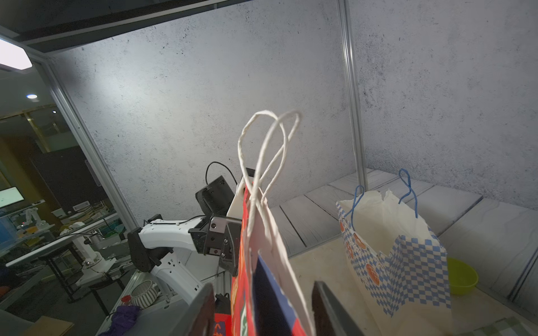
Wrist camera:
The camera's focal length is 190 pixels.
Operator: What is the separation between the fingertips and the bag near (395, 251)?
Robot: 42 cm
